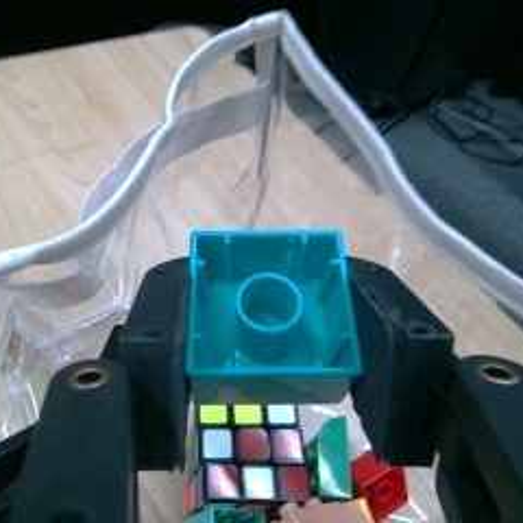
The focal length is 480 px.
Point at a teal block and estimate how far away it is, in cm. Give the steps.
Location: (273, 354)
Endpoints: (273, 232), (273, 402)
Size in the image = 402 - 232 = 170 px
Actual size ≈ 3.2 cm
Distance = focal length · actual size / size in the image = 480 · 3.2 / 170 = 9.0 cm
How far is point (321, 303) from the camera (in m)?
0.09
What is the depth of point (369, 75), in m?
1.53
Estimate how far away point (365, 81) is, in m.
1.56
